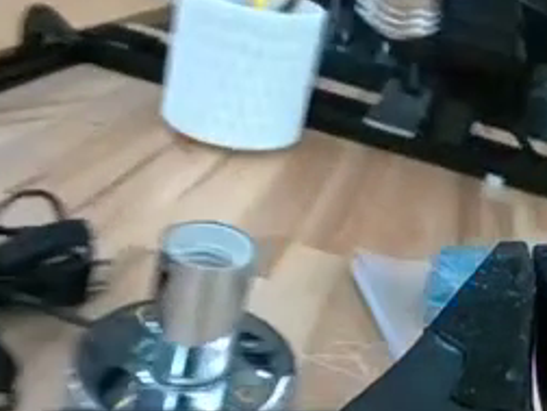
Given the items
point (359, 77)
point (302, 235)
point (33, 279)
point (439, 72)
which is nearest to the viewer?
point (33, 279)

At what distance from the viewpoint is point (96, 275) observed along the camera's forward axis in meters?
0.423

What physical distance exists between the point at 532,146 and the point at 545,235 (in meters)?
0.175

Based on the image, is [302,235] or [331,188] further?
[331,188]

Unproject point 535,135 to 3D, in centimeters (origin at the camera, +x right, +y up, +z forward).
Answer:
(29.5, 7.8, 75.9)

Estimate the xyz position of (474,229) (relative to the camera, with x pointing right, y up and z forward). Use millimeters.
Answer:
(163, -20, 558)

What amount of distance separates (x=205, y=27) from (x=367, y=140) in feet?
0.663

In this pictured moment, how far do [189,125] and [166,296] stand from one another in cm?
31.6

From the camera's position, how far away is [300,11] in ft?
2.025

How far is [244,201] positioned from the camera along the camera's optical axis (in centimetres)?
53.2

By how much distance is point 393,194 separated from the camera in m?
0.593

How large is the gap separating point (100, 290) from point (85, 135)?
0.679 ft

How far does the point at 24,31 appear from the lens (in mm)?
741

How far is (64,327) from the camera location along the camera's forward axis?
38.0 centimetres

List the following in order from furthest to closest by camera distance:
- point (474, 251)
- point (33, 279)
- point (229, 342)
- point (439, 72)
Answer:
point (439, 72), point (474, 251), point (33, 279), point (229, 342)

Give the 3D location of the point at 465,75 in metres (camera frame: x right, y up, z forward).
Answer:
(0.182, 0.124, 0.648)

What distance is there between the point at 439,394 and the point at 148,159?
0.521 m

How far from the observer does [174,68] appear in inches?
23.76

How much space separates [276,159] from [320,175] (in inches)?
1.58

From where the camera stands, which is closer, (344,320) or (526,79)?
(344,320)

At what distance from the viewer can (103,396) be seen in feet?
1.048

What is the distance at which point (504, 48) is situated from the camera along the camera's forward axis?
0.610 metres

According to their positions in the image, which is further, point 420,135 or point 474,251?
point 420,135
